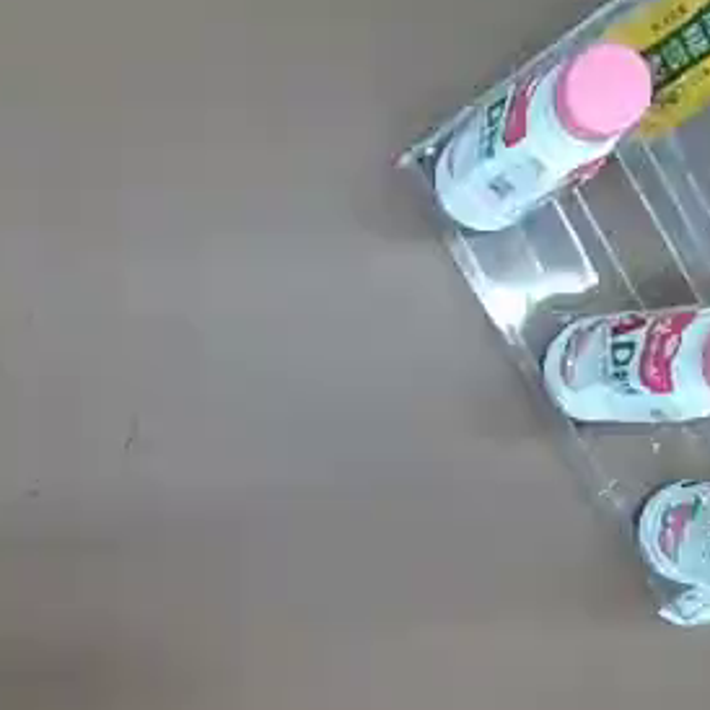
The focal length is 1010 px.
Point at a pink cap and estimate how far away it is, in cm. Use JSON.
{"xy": [605, 91], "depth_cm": 44.4}
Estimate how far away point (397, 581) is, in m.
0.665
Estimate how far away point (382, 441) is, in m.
0.656
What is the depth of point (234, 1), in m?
0.629
